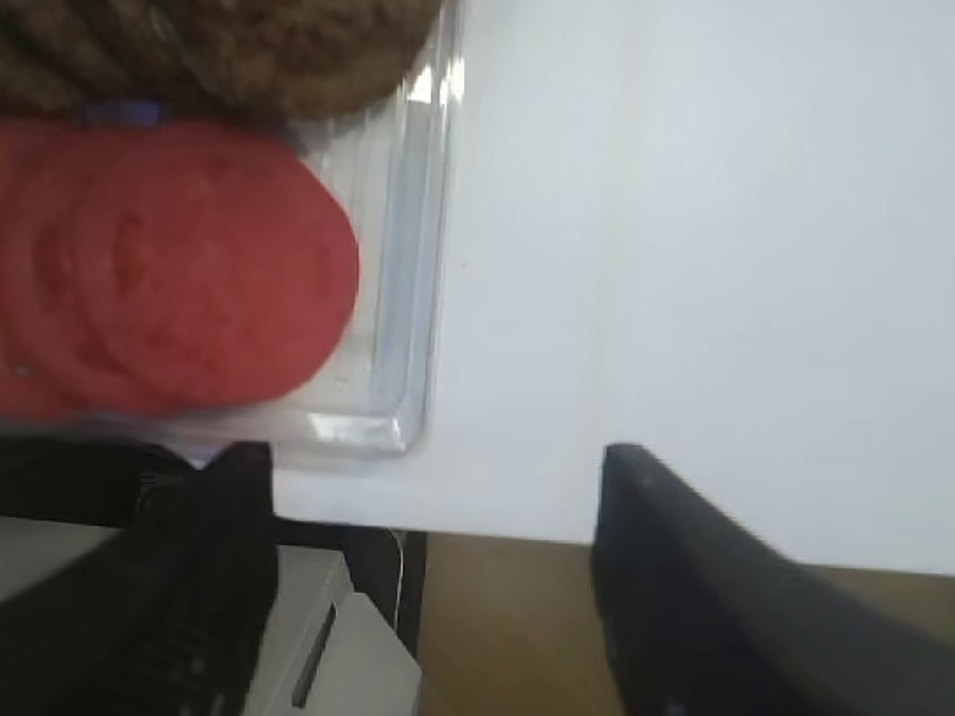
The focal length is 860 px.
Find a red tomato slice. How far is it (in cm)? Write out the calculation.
Location: (218, 255)
Opposite edges: (122, 160), (309, 377)
Apparent size = sqrt((309 - 122)**2 + (377 - 160)**2) = 286 px
True size ~ 8.1 cm
Depth = focal length * true size / apparent size = 860 * 8.1 / 286 = 24.4 cm
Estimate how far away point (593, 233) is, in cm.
27.6
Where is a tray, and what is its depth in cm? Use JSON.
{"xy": [379, 159], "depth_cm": 27.2}
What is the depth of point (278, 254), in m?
0.25
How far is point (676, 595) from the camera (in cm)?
8.8
